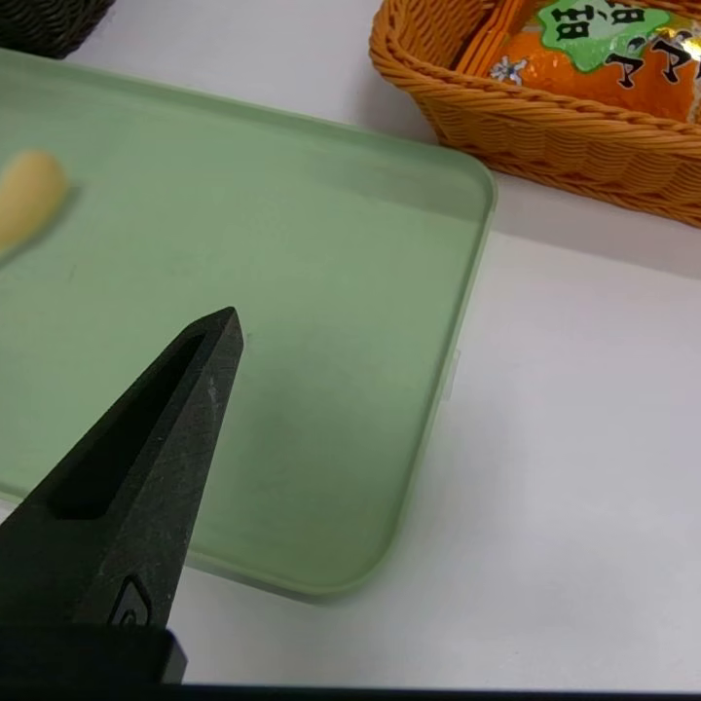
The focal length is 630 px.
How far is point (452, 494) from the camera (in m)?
0.307
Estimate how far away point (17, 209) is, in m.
0.369
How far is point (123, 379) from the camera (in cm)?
32.8
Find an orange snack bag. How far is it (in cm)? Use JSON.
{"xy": [630, 56], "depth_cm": 35.6}
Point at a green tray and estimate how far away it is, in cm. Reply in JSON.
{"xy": [301, 220], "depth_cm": 37.9}
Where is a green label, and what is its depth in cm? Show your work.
Location: (596, 30)
Edges: (541, 36), (648, 36)
Size in pixels = 648 - 541 = 107 px
Real size ≈ 6.0 cm
Distance from the camera = focal length × real size / size in pixels = 630 × 6.0 / 107 = 35.3 cm
